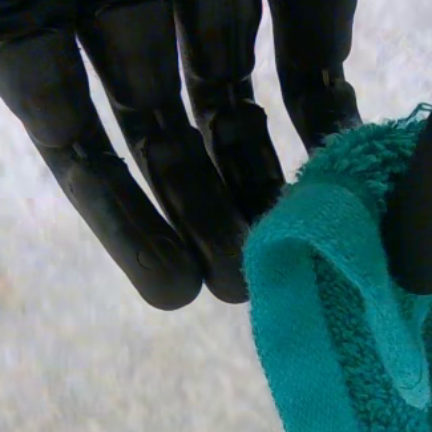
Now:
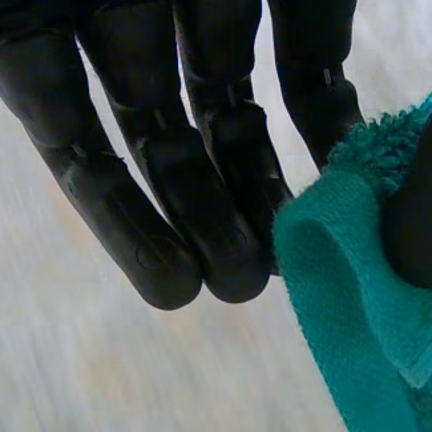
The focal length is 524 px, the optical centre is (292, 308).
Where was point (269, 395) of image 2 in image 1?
[44, 357]
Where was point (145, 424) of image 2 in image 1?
out of view
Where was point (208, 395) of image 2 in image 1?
out of view
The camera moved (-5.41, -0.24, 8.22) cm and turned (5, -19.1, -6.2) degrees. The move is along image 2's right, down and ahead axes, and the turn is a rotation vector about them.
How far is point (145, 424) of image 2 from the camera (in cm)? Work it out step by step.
In image 1: out of view, so can't triangulate
Depth by eye ~ 52.1 cm
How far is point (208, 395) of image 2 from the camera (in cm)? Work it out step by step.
In image 1: out of view, so can't triangulate
Depth by eye ~ 52.9 cm
